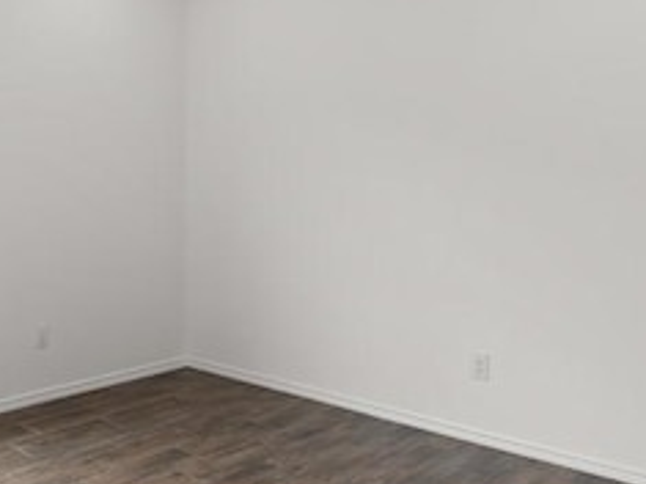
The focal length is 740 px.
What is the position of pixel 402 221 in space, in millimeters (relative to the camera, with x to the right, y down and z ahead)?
(374, -125, 4193)

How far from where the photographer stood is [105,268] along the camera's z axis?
4463mm

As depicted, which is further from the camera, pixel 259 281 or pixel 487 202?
pixel 259 281

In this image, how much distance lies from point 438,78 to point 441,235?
2.65 ft

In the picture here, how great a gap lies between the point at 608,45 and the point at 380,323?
1.75 meters

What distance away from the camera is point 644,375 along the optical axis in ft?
12.0

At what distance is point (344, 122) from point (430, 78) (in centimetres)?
54

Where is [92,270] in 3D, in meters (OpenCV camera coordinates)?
(-1.42, 0.18, 4.36)

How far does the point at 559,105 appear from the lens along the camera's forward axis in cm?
373

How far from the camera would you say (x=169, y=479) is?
10.6ft

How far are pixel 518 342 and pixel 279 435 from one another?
1232mm

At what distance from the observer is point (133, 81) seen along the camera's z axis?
4559 mm

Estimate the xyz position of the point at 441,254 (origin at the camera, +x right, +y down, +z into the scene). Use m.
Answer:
(0.55, 0.05, 4.10)

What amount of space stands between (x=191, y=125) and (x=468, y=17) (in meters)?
1.94

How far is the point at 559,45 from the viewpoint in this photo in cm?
371

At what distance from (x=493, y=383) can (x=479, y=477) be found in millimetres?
532

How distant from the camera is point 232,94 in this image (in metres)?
4.76

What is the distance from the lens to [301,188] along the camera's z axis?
14.8 feet

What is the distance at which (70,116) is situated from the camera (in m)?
4.14
